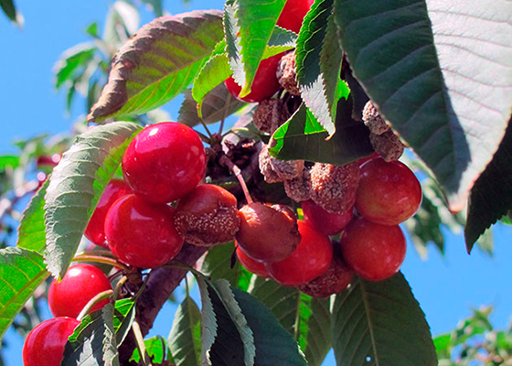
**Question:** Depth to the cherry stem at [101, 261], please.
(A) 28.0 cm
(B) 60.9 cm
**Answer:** (A)

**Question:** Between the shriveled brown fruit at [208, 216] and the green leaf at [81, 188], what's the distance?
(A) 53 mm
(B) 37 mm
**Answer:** (B)

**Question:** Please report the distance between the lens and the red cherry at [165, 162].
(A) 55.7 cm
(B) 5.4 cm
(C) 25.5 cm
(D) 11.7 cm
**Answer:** (C)

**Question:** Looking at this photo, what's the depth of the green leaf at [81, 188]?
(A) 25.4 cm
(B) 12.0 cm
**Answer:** (A)

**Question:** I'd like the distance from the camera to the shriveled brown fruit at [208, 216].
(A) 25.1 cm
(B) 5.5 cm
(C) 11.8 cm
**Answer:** (A)

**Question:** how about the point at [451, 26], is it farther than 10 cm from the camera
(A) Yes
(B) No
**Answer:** (A)

